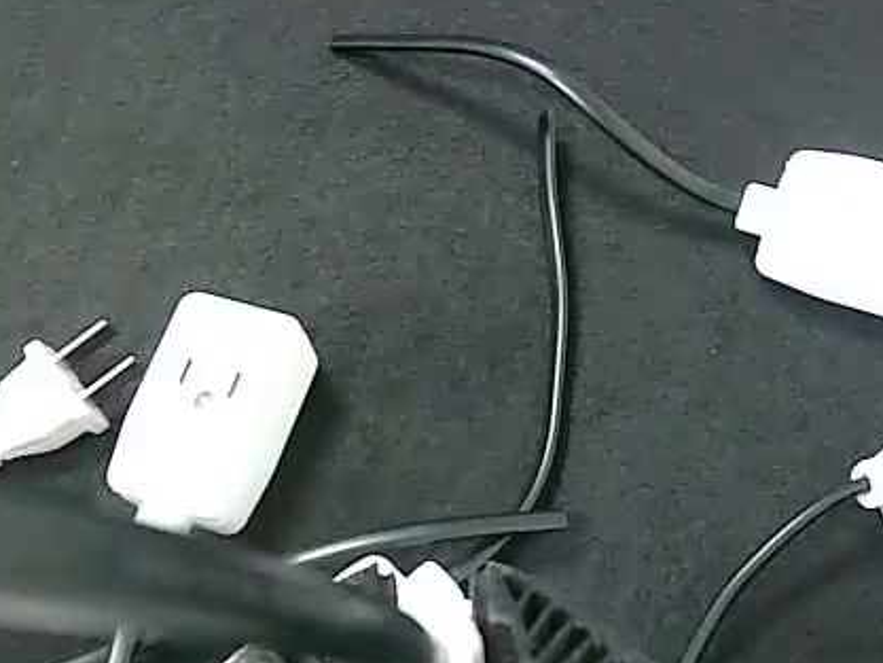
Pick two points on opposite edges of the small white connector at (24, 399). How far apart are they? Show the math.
True size ≈ 2.1 cm
Edges: (13, 368), (44, 451)
Apparent size = √((44 - 13)² + (451 - 368)²) = 89 px
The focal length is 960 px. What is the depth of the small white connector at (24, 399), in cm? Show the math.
Depth = focal length × true size / apparent size = 960 × 2.1 / 89 = 22.7 cm
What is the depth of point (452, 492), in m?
0.220
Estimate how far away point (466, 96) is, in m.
0.260
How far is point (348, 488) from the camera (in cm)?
22.1
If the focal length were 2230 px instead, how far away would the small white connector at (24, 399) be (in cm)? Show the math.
Depth = focal length × true size / apparent size = 2230 × 2.1 / 89 = 52.6 cm
